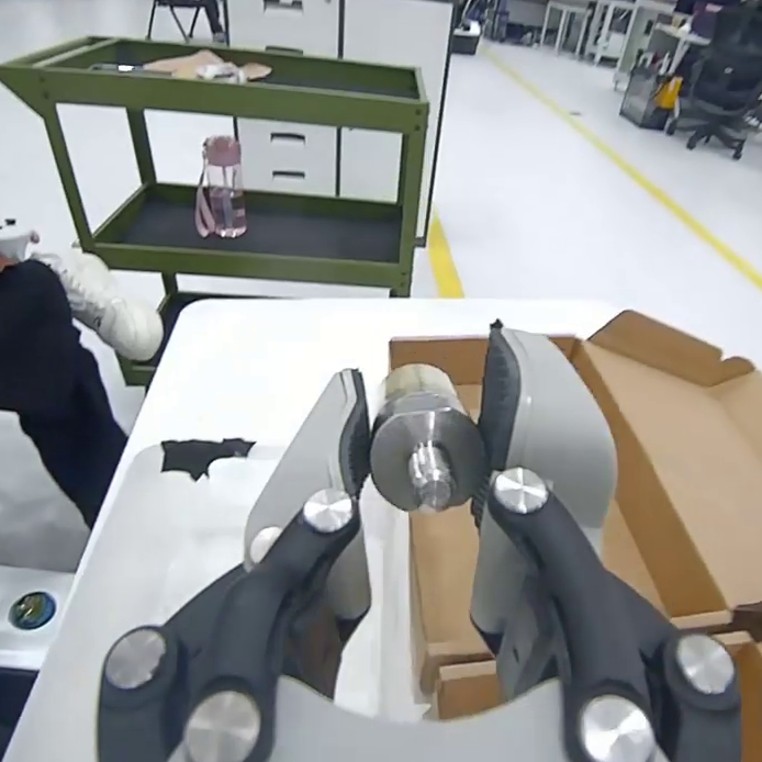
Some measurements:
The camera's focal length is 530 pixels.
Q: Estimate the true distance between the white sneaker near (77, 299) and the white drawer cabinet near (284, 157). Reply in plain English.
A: Around 125.2 cm.
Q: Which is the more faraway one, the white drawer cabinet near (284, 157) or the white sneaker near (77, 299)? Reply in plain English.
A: Farther: the white drawer cabinet
